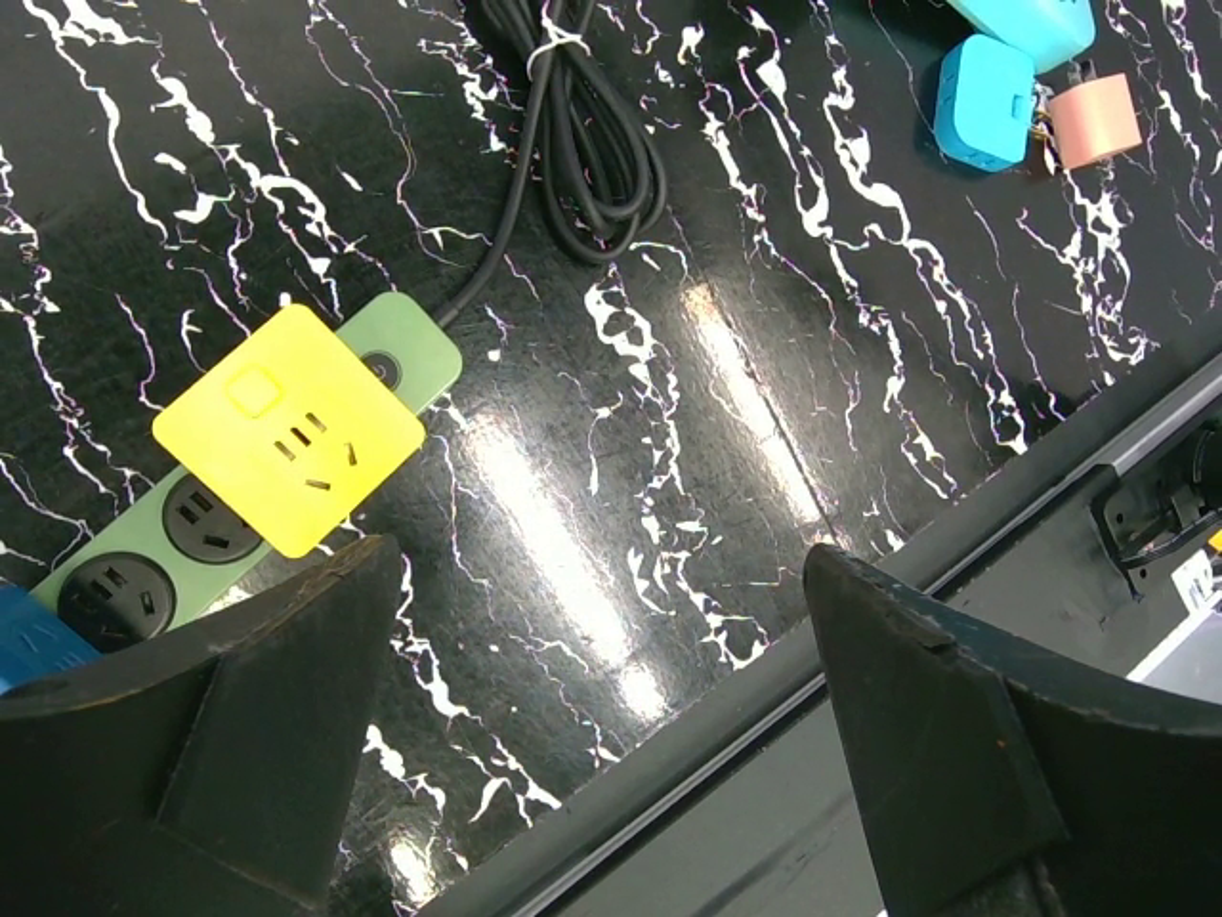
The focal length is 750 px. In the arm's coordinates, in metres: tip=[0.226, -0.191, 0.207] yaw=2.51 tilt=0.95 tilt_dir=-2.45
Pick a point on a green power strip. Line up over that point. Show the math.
Green power strip: pixel (392, 335)
Where the gripper would land: (464, 525)
Offset right in the image: about -0.035 m
Offset up in the image: about 0.077 m
Image right, in the arm's axes = (cos(yaw), sin(yaw)) = (cos(2.51), sin(2.51)) = (-0.807, 0.590)
Image up, in the arm's axes = (-sin(yaw), cos(yaw)) = (-0.590, -0.807)
Move = offset right * image right + offset up * image up = -0.035 * (-0.807, 0.590) + 0.077 * (-0.590, -0.807) = (-0.017, -0.083) m
New position = tip + move = (0.226, -0.191) + (-0.017, -0.083) = (0.209, -0.274) m
Length of the move = sqrt((-0.017)^2 + (-0.083)^2) = 0.085 m
Already lined up (within 0.02 m)? 0.085 >= 0.02, so no
